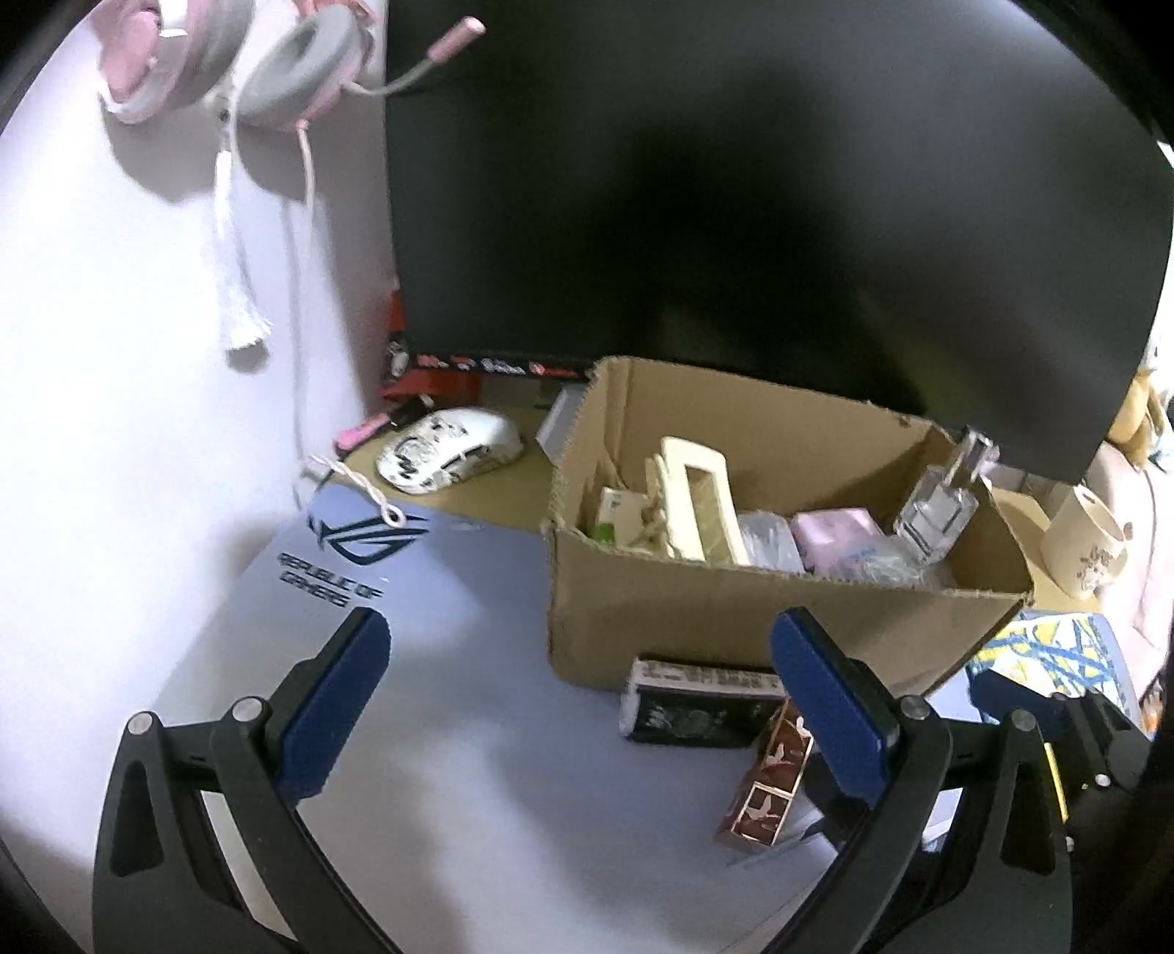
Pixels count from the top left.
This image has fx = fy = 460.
Question: How far is the dark monitor from me, looking through this camera? Reply in plain English.
Answer: Estimated at 18.3 cm.

Question: Determine the length of the white mouse. Reply in plain English.
Answer: 11.3 cm end to end.

Question: Can you see whether the red box or the white mouse is farther from the camera? Reply in plain English.
Answer: The white mouse is more distant.

Question: Can you tell how far the packet is from the camera? Reply in plain English.
Answer: 16.1 cm from the camera.

